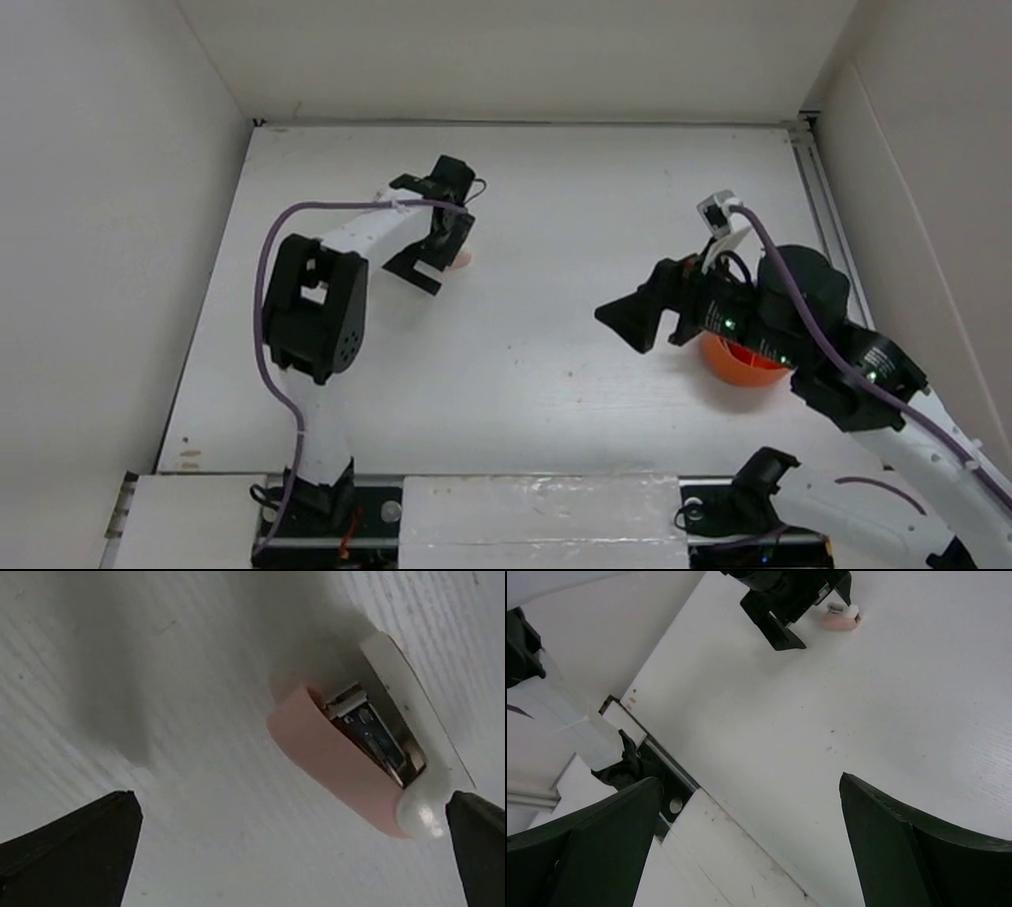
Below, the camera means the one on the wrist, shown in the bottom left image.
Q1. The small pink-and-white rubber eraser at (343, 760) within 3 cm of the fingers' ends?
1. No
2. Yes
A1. 2. Yes

